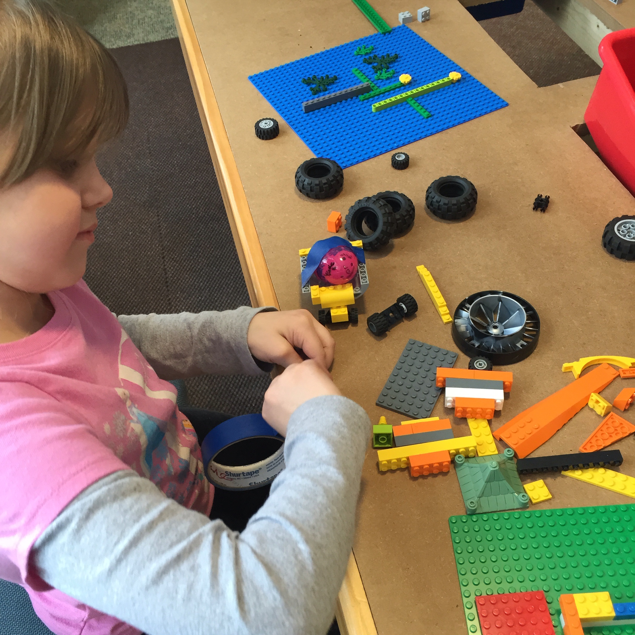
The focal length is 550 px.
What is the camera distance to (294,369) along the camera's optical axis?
0.62 m

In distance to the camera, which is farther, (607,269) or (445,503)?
(607,269)

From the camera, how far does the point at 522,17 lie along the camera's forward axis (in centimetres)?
243

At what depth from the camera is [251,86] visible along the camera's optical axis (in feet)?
3.53

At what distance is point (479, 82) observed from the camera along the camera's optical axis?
1.01 meters

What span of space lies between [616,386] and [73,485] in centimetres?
57

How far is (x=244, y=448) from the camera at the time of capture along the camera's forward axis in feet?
2.46

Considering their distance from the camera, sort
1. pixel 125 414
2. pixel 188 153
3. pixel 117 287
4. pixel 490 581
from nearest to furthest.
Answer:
pixel 490 581
pixel 125 414
pixel 117 287
pixel 188 153

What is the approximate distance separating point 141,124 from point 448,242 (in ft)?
6.08

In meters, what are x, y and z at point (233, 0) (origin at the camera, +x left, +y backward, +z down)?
(0.19, -1.28, -0.73)

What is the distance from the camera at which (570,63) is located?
7.27ft

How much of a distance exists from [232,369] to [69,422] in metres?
0.32

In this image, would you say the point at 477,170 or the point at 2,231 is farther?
the point at 477,170

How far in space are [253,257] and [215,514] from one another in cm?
37

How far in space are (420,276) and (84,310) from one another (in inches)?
17.4

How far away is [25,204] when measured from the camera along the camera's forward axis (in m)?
0.47

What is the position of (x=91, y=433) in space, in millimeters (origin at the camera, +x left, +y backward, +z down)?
(203, -497, 105)

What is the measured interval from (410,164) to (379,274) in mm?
237

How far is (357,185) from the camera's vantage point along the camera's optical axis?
2.91ft

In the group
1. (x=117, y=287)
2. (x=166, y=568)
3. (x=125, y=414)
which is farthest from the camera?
(x=117, y=287)

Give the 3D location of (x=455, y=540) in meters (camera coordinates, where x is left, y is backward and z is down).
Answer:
(-0.13, -0.53, 0.21)

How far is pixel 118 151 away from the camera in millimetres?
2156
